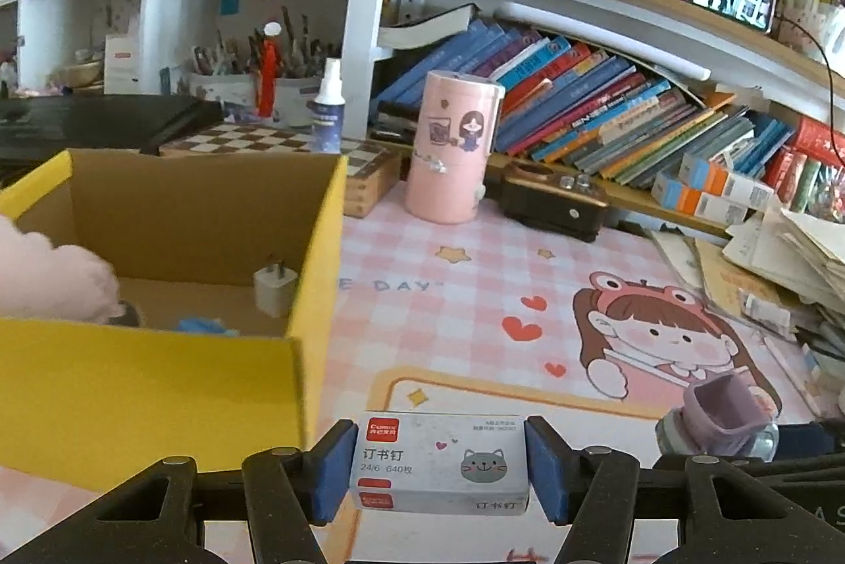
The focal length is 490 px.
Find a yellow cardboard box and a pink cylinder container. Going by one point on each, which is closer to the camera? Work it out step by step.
Yellow cardboard box: at (83, 404), depth ≈ 16.5 cm
Pink cylinder container: at (460, 107), depth ≈ 47.7 cm
Depths: 16.5 < 47.7
Answer: yellow cardboard box
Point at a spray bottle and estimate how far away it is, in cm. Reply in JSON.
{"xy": [328, 107], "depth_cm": 48.3}
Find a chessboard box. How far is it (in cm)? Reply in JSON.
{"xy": [372, 175], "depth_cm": 52.1}
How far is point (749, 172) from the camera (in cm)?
64.1
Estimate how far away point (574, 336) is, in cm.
40.4
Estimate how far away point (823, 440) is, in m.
0.180
